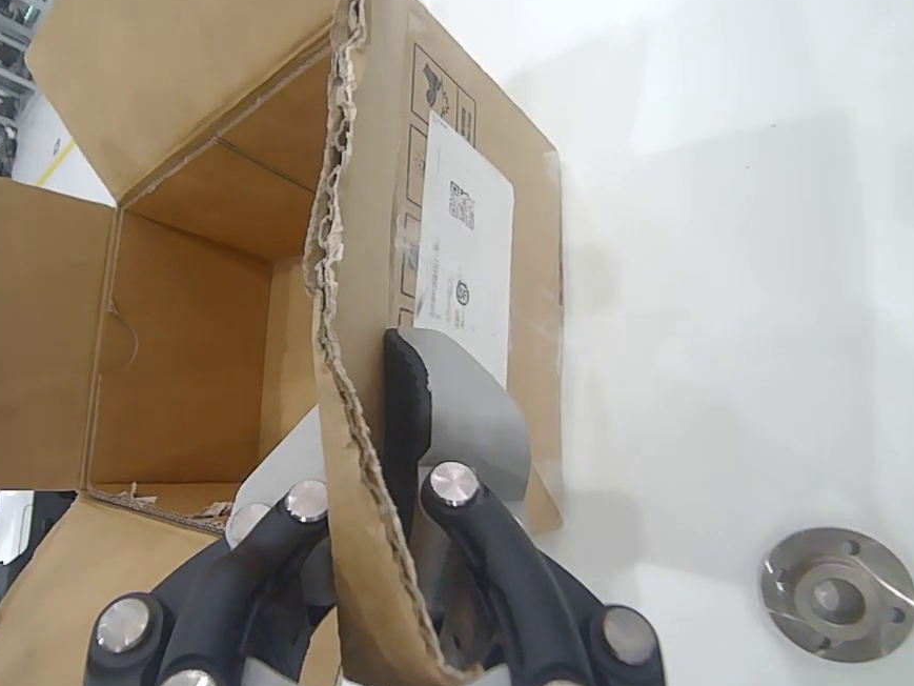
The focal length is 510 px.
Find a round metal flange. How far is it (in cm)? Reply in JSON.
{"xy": [839, 594], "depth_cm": 19.8}
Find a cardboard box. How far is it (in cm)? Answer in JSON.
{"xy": [128, 355], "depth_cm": 38.2}
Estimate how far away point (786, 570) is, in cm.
21.6
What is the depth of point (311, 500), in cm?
9.0
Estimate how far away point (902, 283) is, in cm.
20.3
